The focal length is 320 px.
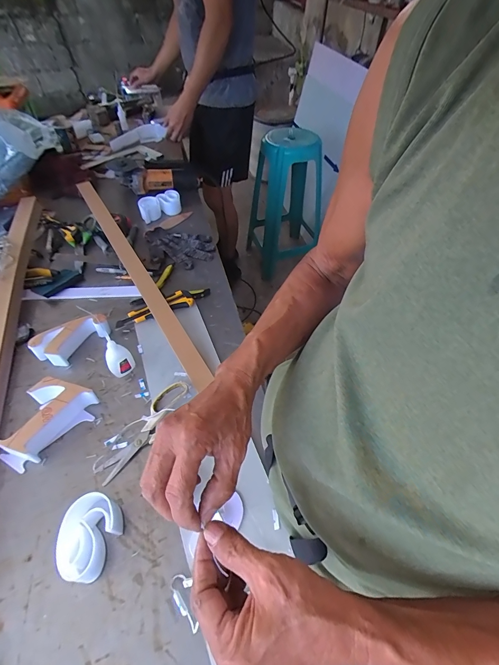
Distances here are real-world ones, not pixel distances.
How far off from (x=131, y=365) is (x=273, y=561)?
0.448 meters

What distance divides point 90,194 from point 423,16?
93.1 cm

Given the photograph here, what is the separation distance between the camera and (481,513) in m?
0.216

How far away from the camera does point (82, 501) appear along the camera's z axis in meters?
0.427

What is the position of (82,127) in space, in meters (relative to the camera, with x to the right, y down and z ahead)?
(-0.642, -0.790, 1.226)

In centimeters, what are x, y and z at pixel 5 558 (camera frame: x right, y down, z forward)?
(-32.1, 29.7, 41.9)

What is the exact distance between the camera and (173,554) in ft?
1.386

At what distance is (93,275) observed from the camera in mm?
759

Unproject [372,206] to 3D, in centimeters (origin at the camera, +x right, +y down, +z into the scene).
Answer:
(9.8, -9.9, 25.2)

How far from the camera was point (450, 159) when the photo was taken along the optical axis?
18.9 cm

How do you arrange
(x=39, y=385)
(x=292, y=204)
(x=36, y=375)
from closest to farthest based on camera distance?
(x=39, y=385), (x=36, y=375), (x=292, y=204)

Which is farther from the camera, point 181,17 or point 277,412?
point 181,17

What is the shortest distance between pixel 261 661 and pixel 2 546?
0.415 metres

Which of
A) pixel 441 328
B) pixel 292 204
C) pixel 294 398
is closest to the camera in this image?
pixel 441 328

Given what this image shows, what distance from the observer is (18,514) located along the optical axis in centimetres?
45.3

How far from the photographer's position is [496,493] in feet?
0.647

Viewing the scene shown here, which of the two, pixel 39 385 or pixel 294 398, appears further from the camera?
pixel 39 385

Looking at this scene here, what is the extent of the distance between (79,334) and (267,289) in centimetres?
126.8

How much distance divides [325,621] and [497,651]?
11.7cm

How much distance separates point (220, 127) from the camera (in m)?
1.278

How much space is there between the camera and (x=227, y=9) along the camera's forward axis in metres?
1.071

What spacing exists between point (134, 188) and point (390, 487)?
1051 mm

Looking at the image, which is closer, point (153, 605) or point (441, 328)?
point (441, 328)
